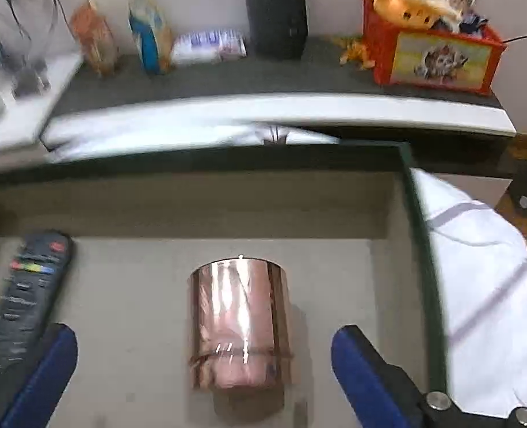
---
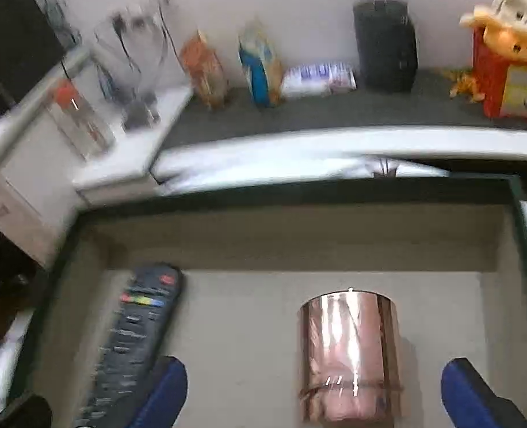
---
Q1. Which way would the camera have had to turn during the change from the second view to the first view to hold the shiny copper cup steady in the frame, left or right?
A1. Left

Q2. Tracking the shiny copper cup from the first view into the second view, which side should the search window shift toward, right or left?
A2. Right

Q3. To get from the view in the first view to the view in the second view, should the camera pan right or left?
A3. Left

